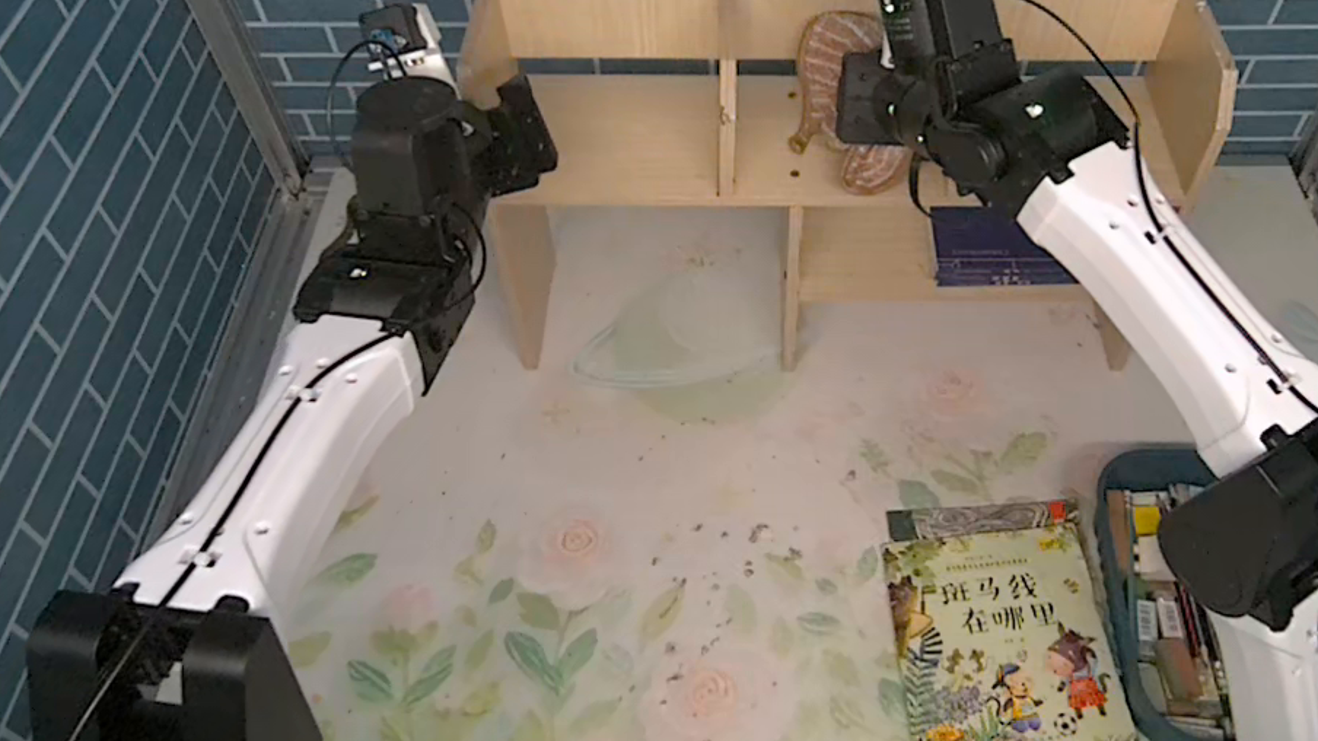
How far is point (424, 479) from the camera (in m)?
0.978
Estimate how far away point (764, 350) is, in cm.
106.0
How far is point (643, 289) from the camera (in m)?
1.105
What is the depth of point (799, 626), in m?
0.893
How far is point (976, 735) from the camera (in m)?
0.830
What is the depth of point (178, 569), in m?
0.449
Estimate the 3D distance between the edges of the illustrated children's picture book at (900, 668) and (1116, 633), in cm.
17.8
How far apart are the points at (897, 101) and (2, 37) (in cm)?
66.5
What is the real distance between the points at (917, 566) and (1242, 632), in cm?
35.9
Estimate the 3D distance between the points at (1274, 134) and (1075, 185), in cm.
79.8
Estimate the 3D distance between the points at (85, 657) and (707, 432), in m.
0.627
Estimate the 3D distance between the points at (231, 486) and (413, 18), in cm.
33.5
